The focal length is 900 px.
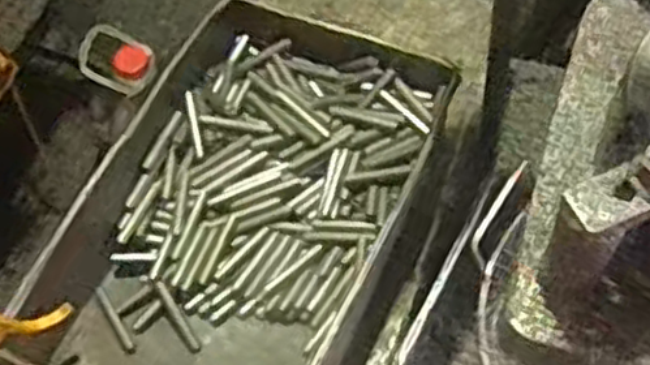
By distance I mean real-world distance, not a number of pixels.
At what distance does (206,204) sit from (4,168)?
2.237 ft

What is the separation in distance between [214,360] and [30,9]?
798mm

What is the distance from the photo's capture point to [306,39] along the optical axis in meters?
1.013

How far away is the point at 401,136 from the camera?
93.8 cm

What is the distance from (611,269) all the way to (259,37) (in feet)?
2.055

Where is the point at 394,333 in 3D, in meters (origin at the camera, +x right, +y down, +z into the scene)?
(0.069, 0.150, 0.887)

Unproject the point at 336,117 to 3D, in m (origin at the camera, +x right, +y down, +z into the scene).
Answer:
(0.013, -0.068, 0.952)

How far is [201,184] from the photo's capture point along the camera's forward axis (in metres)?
0.960

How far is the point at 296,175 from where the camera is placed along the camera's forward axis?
0.952 meters

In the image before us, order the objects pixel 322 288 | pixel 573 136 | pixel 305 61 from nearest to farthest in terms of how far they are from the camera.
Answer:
pixel 573 136 < pixel 322 288 < pixel 305 61

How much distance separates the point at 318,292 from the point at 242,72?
0.896 ft

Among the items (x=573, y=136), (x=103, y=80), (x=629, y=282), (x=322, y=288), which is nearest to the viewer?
(x=629, y=282)

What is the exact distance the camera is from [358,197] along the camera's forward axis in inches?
35.80

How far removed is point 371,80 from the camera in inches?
38.48

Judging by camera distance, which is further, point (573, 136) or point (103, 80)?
point (103, 80)

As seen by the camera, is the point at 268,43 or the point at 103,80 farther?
the point at 103,80

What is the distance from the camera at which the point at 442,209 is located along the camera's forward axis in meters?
0.972

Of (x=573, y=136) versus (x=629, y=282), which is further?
(x=573, y=136)

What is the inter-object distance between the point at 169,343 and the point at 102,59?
25.53 inches

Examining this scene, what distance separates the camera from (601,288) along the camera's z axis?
499 mm

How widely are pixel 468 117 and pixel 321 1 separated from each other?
253mm

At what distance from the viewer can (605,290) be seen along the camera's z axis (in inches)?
19.84

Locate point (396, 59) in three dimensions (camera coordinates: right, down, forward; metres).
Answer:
(0.079, -0.135, 0.986)
